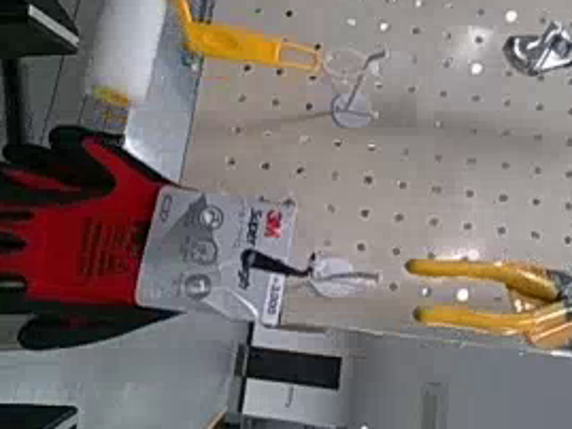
Input: Looking at this photo, what's the depth of the point at (245,39) in m?
Output: about 0.320m
Input: Based on this photo, what's the distance between the point at (205,28) and the point at (322,86) in m?
Output: about 0.121m
Input: Distance to the point at (526,92) exceeds distance to the point at (205,28) by how much in m?
Output: about 0.079m
Input: Distance of the point at (566,387) from the lens in m?
Output: about 1.867m
Input: Estimate the camera's range to the point at (462,283). In m, please.
Output: about 0.367m
Input: Guess how far the point at (445,73) is from the lens. In m, please.
Output: about 0.407m
Input: Tell me how far into the scene the point at (322,86) sits, measured from the camera. In m, please.
Output: about 0.405m
Input: how far is it the point at (445,73) to the point at (245,39)
In m, please.
Output: about 0.190m
